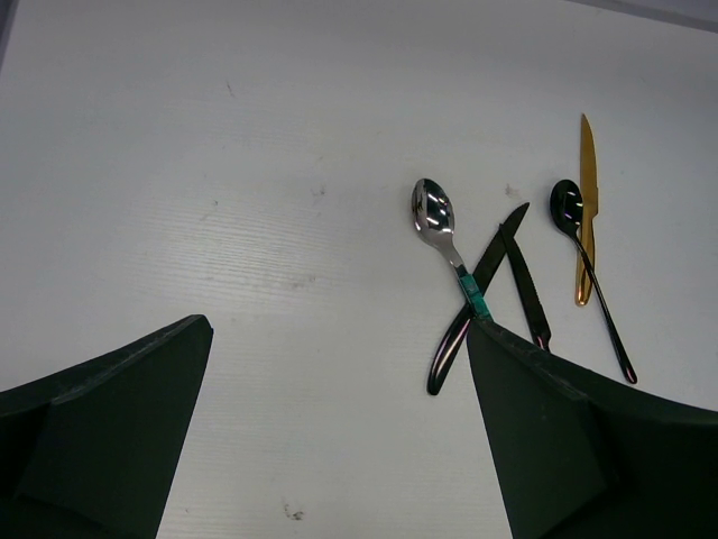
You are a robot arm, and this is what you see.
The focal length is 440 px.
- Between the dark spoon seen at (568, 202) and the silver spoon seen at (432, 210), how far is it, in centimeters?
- About 14.4 cm.
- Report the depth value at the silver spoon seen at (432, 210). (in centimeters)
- Close to 39.7 cm.
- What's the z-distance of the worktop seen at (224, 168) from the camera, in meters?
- About 0.393 m.
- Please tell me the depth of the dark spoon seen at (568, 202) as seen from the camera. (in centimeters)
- The depth is 42.8 cm.
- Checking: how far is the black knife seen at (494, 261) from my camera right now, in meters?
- About 0.417 m.
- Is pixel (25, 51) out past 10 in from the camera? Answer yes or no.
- yes
